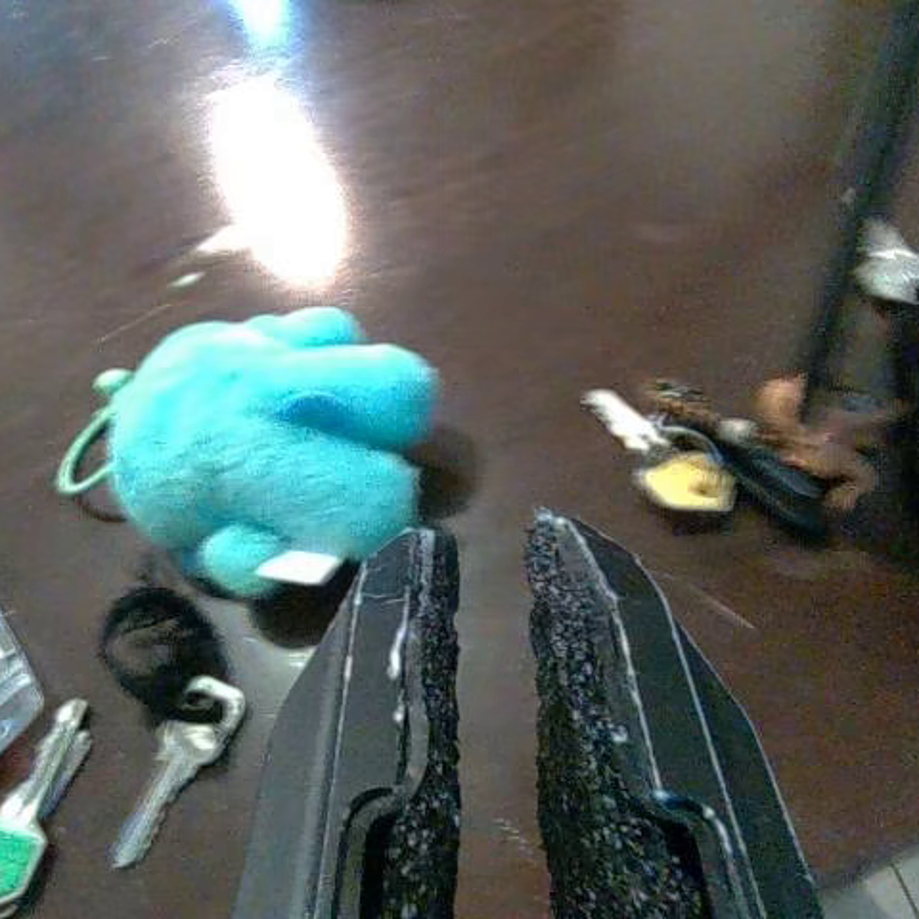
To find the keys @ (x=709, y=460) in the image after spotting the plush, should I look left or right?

right

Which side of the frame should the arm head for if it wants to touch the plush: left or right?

left

